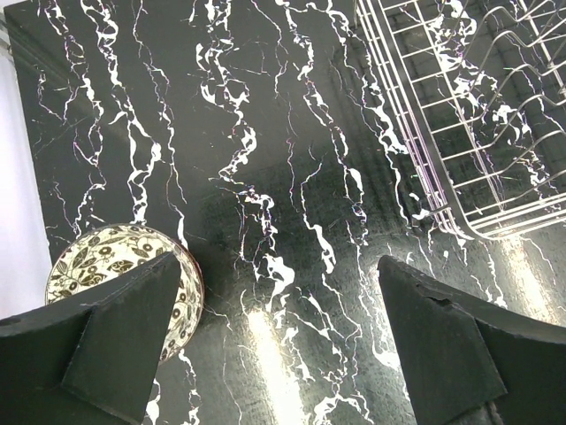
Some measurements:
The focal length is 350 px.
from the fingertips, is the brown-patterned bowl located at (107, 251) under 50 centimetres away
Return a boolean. true
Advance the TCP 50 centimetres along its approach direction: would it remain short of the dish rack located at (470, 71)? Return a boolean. false
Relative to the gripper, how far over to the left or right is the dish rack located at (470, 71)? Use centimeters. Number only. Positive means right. +21
